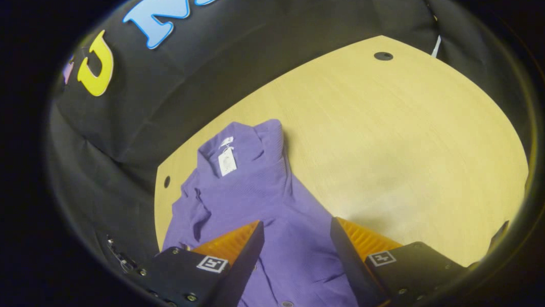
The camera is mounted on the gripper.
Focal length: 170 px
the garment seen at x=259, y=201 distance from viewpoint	0.28 meters
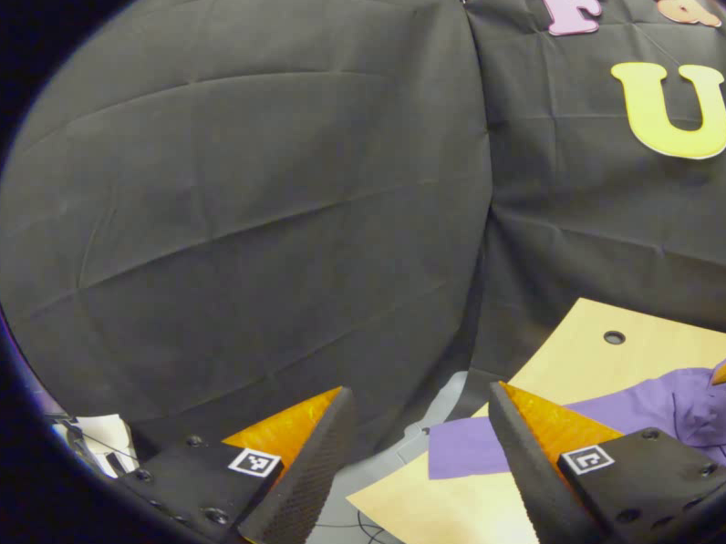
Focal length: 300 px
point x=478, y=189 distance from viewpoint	1.02 meters
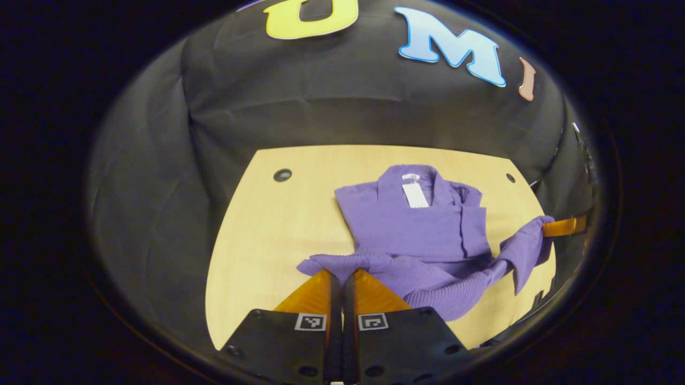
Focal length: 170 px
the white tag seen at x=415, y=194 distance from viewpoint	0.41 meters
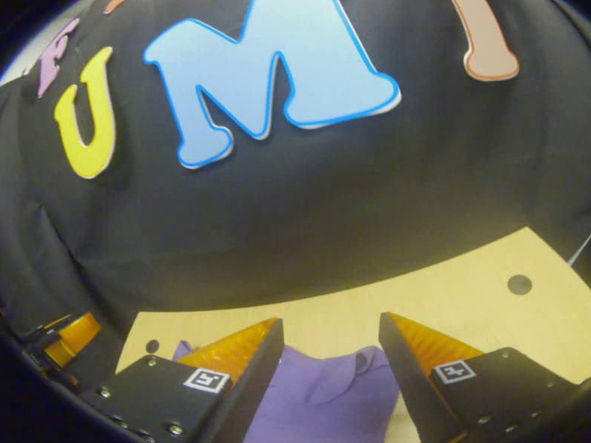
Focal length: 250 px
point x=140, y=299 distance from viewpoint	0.65 meters
